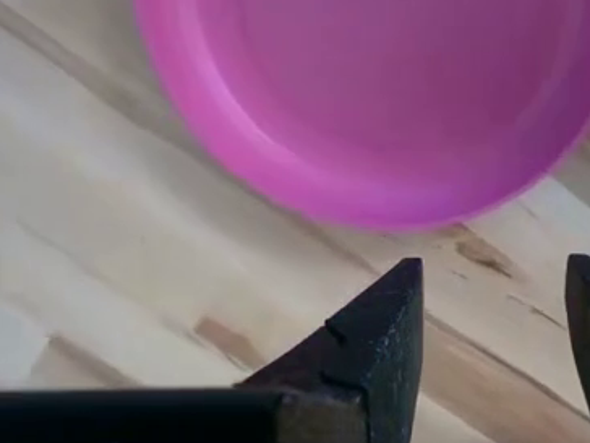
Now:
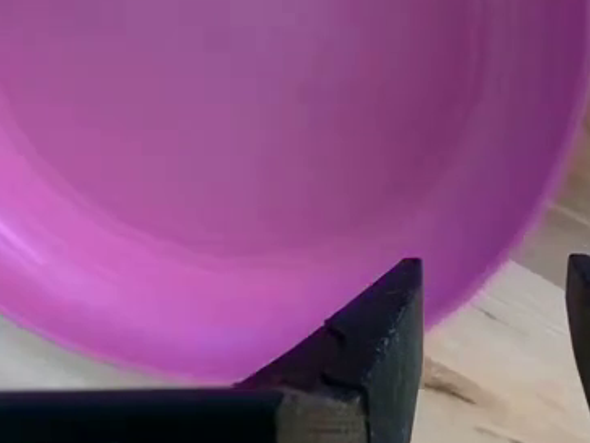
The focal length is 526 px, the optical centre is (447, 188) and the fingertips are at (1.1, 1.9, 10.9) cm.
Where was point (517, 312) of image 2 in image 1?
[549, 213]
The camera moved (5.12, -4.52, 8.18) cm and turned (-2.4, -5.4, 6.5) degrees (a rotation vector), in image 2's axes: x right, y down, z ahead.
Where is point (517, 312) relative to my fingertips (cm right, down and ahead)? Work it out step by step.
In image 1: (549, 213)
Lens distortion: small
Corrected for the turn = (549, 213) rotated by (2.4, 5.4, -6.5) degrees = (602, 176)
Shift in y = 176 - 312 = -136 px
Pixels from centre = 176 - 188 = -12 px
Depth = (focal length * move down - pixels from centre * move ahead) / shift = (526 * (-4.52) - (-12) * 8.18) / (-136) = (-2377.52 - (-98.16)) / (-136) = -2279.36 / (-136) = 16.8 cm
Right of the camera = (x - centre x) * depth / focal length = (517 - 447) * 16.8 / 526 = 2.2 cm
Down from the camera = (y - centre y) * depth / focal length = (312 - 188) * 16.8 / 526 = 4.0 cm
From the fingertips = (right, down, depth) - fingertips = (2.2, 4.0, 16.8) - (1.1, 1.9, 10.9) = (1.1, 2.1, 5.9) cm
Would the fingertips close on that exact spot? no
